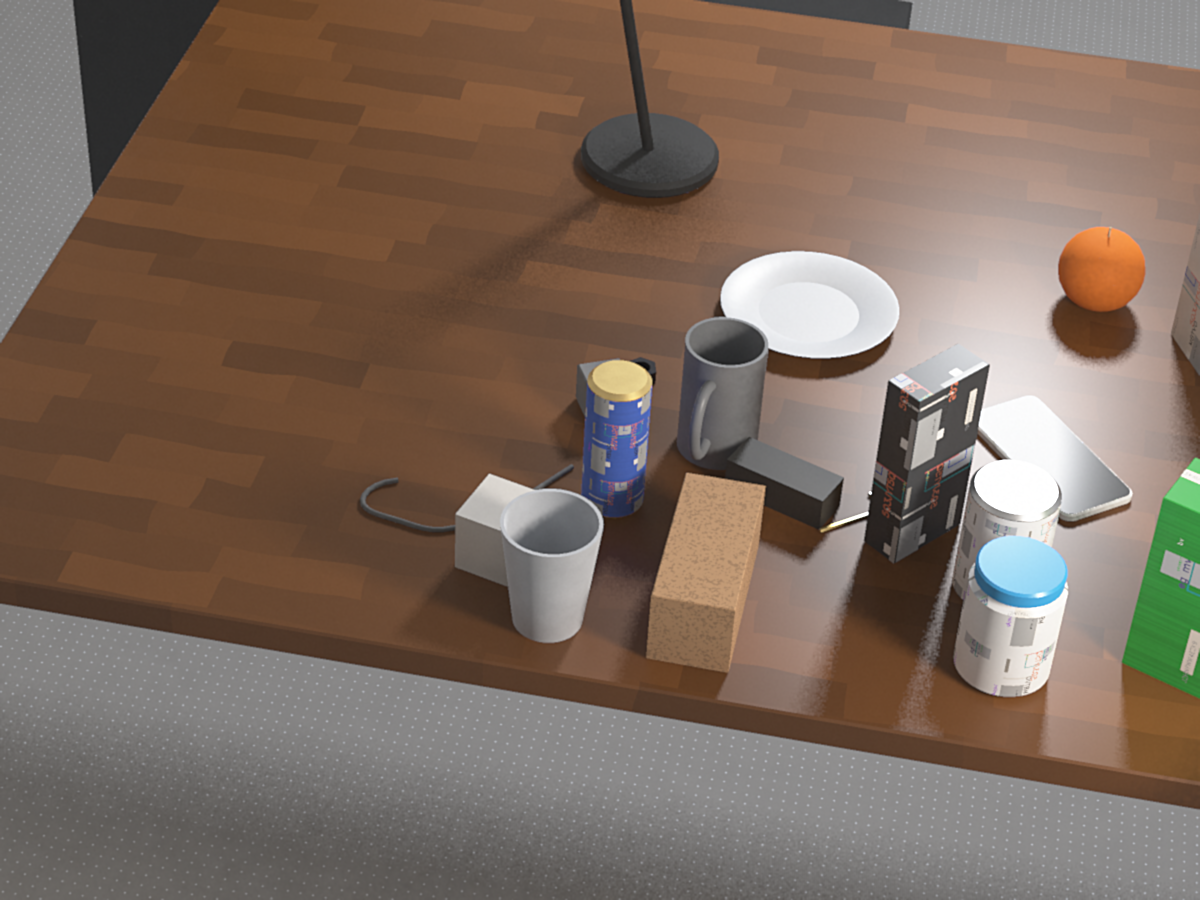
The maximum extent of the jar at <1011, 616> is roughly 0.4 ft.
